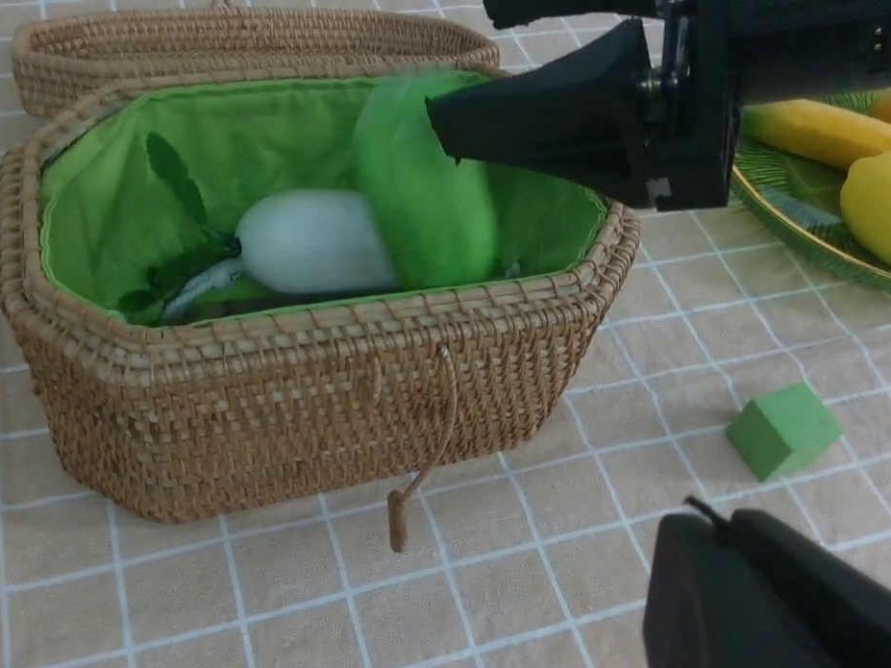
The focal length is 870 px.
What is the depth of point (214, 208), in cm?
44.5
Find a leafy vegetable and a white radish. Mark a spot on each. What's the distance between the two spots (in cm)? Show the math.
Leafy vegetable: at (426, 192), depth ≈ 38.3 cm
White radish: at (311, 239), depth ≈ 42.3 cm
Gap in the image plane ≈ 5.6 cm
Depth gap = 42.3 − 38.3 = 4.0 cm
Distance = √(gap in the image plane² + depth gap²) = √(5.6² + 4.0²) = 6.9 cm
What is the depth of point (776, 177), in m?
0.613
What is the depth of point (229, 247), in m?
0.450
